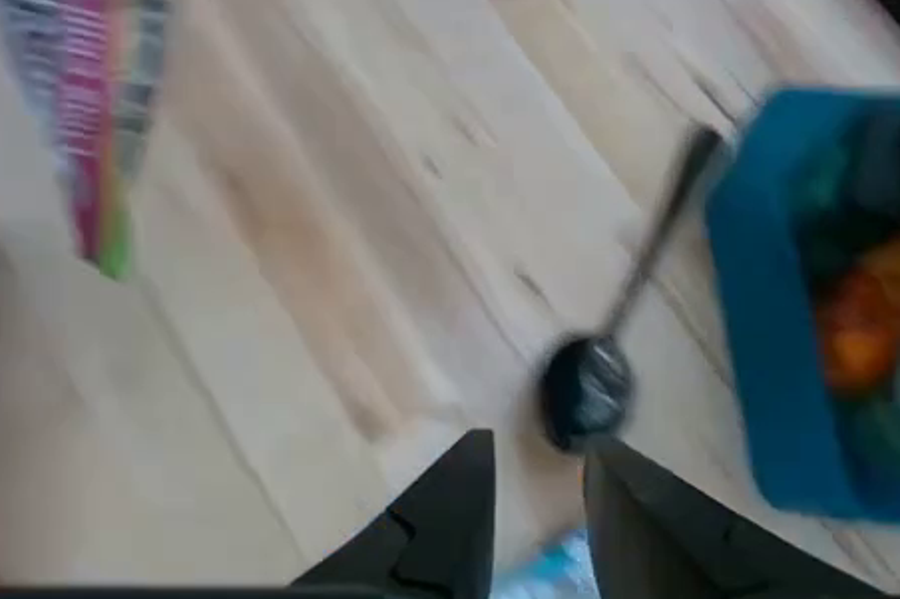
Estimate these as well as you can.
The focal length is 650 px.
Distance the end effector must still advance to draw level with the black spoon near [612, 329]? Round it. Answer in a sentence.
The forward distance from the fingertips along the tool axis to the black spoon near [612, 329] is 0.19 meters.
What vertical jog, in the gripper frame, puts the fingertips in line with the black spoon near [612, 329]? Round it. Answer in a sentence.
The gripper's vertical error to the black spoon near [612, 329], expressed in its own frame, is 0.04 meters down.
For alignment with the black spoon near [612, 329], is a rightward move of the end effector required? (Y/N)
Y
